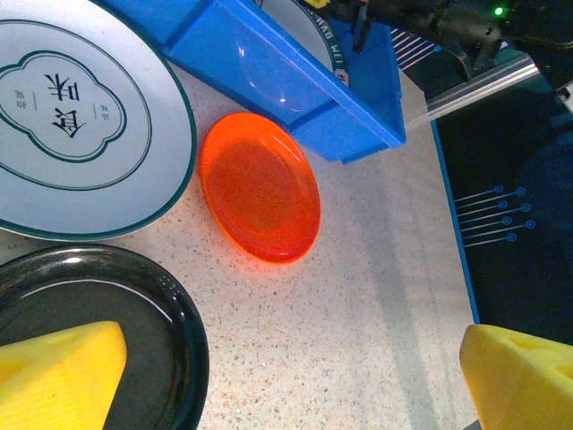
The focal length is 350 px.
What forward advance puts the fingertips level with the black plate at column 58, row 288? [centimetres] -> 8 cm
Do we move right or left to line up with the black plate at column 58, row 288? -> left
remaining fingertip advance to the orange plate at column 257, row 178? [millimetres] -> 254 mm
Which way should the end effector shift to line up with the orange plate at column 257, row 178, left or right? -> left
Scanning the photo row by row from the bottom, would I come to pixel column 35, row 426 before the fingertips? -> yes
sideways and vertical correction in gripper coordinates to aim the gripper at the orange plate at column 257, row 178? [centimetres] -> 3 cm left, then 5 cm down
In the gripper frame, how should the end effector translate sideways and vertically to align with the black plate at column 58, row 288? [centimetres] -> 13 cm left, then 5 cm down
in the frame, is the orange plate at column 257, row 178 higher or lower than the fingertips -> higher
